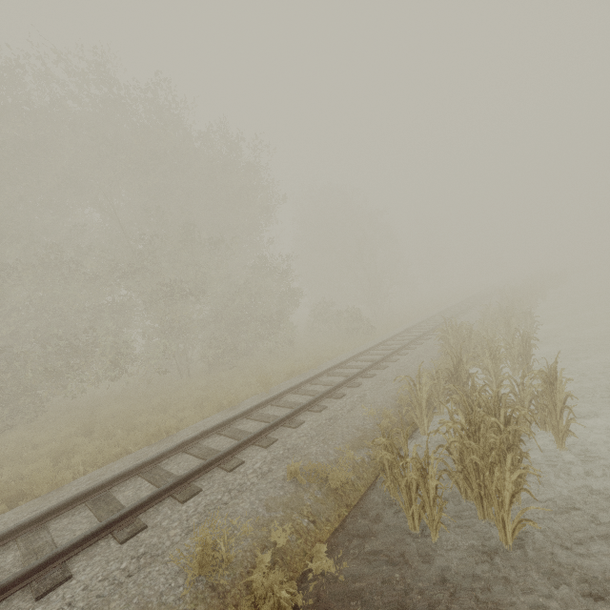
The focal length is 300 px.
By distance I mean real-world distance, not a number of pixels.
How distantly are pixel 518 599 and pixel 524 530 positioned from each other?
3.93 ft

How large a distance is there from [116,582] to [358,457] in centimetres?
442

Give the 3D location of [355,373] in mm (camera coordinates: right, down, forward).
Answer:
(1769, 2409, 10781)

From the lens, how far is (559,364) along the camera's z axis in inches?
444

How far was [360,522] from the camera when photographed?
5250 millimetres

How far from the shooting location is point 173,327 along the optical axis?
16.6 m

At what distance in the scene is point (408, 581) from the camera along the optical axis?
410 centimetres

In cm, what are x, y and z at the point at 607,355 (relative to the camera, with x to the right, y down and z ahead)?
(1129, 190, 1138)

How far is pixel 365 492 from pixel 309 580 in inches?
78.3

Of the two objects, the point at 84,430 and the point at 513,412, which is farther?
the point at 84,430

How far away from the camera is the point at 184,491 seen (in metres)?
5.68

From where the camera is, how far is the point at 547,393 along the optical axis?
20.4 feet

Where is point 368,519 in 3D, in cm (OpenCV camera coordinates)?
(110, 372, 529)

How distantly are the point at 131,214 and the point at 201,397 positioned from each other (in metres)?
12.8

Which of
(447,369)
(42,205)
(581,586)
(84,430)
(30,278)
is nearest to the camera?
(581,586)

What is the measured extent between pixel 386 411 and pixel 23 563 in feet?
23.4

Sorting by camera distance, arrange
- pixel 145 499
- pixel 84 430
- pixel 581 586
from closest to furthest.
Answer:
pixel 581 586 < pixel 145 499 < pixel 84 430

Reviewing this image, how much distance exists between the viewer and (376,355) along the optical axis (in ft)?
45.1

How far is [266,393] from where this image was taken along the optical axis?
37.7 ft

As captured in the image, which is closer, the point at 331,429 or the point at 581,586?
the point at 581,586

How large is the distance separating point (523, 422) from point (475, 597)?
8.67 ft

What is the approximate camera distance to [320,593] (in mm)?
4125

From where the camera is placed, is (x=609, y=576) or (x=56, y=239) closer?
(x=609, y=576)
